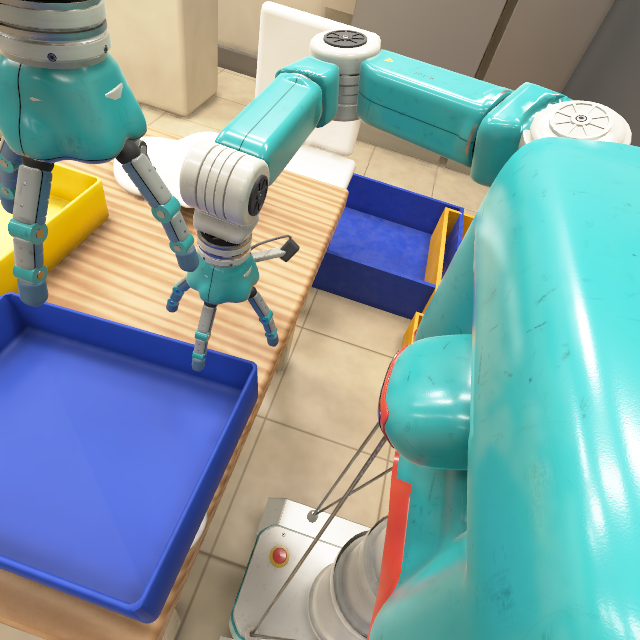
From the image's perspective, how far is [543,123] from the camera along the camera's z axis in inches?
16.64

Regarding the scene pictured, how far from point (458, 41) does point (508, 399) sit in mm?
2868

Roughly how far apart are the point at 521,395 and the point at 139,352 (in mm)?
578

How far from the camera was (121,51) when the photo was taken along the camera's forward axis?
2.544m

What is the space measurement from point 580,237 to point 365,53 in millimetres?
420

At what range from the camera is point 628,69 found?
178.0 centimetres

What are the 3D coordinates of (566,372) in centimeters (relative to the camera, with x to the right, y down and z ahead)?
(10.6, 2.3, 18.3)

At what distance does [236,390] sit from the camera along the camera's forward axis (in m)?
0.637

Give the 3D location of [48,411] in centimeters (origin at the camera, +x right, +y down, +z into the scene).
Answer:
(-37.5, 12.7, 59.0)

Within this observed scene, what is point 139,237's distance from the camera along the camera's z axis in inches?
34.36

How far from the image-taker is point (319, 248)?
95.7 centimetres

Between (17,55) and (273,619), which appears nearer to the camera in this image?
(17,55)

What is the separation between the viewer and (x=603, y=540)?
0.136 m

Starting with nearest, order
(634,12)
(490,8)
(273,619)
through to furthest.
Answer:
(273,619) < (634,12) < (490,8)

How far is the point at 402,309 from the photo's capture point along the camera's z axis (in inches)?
75.42

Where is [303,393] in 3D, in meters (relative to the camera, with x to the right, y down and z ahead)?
(-0.061, 0.274, 1.589)

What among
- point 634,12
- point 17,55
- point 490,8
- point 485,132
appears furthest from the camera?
point 490,8

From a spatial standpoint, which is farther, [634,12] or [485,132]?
[634,12]

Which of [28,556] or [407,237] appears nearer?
[28,556]

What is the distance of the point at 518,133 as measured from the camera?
43.8cm

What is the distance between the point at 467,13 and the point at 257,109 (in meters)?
2.550

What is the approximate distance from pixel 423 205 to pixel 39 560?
7.163 feet

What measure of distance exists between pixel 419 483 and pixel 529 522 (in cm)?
24.5
